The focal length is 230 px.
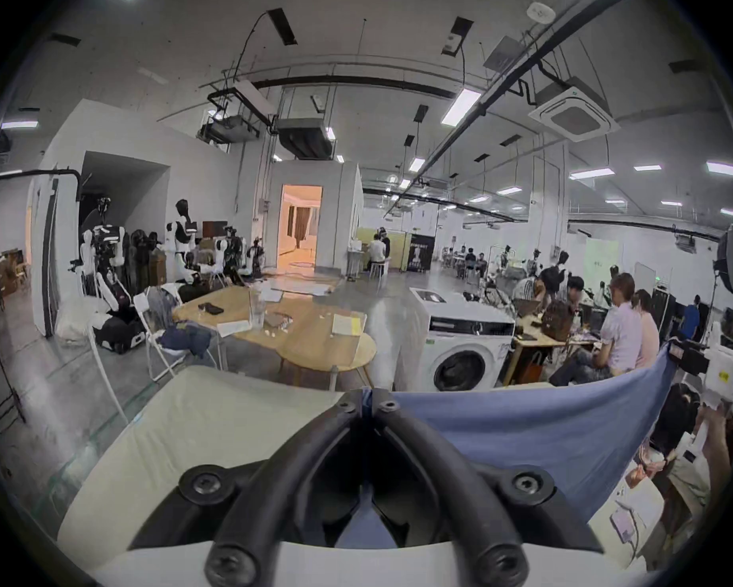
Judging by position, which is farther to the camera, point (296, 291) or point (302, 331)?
point (296, 291)

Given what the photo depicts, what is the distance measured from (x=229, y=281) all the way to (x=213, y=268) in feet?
1.17

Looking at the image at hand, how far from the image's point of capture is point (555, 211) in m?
4.65

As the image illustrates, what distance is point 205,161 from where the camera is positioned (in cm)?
356.3

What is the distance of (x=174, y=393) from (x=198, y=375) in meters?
0.16

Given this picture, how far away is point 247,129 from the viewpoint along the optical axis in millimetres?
3642

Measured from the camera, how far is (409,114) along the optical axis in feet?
17.69

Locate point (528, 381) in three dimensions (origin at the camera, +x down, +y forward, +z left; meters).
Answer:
(0.876, 1.783, -1.615)

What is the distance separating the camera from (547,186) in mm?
4559

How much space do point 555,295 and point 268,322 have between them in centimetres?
231.3

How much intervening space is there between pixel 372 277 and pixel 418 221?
2.80 meters

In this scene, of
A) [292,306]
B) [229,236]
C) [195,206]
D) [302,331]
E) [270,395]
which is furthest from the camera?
[195,206]

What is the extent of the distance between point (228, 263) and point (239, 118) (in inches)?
137.92

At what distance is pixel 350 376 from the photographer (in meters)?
1.86

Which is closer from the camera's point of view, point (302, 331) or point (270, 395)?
point (270, 395)

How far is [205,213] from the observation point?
395.6cm

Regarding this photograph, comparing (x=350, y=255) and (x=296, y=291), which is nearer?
(x=296, y=291)

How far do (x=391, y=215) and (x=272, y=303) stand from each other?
6.86 m

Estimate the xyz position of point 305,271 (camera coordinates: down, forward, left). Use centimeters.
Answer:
(-55.0, 560.0, 155.4)

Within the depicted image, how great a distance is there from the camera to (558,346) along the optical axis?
1152mm

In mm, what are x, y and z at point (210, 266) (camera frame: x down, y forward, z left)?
(-306, 2164, 1774)

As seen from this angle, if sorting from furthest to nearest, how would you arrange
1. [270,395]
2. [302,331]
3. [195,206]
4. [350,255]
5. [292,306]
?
1. [350,255]
2. [195,206]
3. [292,306]
4. [302,331]
5. [270,395]

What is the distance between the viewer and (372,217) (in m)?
7.41
